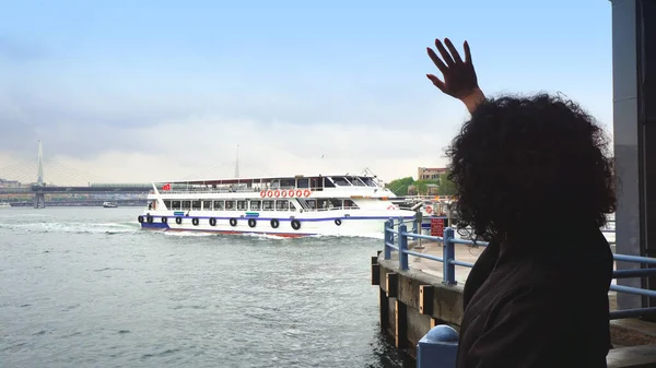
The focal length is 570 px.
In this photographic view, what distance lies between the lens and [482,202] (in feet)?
4.50

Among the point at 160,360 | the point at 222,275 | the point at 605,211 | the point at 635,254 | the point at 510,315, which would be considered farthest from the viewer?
the point at 222,275

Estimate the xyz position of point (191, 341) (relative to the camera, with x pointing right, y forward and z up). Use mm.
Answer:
(-3060, 12844, -3539)

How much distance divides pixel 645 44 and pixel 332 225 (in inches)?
1403

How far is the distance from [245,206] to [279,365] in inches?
1441

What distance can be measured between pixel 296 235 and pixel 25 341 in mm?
29295

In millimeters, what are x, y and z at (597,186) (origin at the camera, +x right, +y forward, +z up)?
(649, 1376, -5)

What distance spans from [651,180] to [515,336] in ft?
18.5

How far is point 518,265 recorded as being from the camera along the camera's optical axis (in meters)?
1.25

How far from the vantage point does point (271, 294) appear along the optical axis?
60.8 ft

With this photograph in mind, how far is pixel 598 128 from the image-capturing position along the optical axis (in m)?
1.48

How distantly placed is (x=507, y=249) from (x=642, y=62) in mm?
5684

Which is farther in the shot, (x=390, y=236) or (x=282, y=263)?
(x=282, y=263)

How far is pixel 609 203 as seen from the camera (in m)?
1.43

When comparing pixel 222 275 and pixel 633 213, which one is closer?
pixel 633 213

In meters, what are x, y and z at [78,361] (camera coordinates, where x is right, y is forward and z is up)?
(-5.01, 11.47, -3.58)

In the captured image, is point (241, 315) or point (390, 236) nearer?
point (390, 236)

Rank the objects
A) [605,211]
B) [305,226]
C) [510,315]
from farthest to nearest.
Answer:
[305,226] → [605,211] → [510,315]

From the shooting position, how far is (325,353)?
1163 centimetres

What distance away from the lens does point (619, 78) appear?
20.4ft

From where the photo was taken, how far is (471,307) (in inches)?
52.0

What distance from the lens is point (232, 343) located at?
1258 centimetres

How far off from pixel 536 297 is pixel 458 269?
10.5m
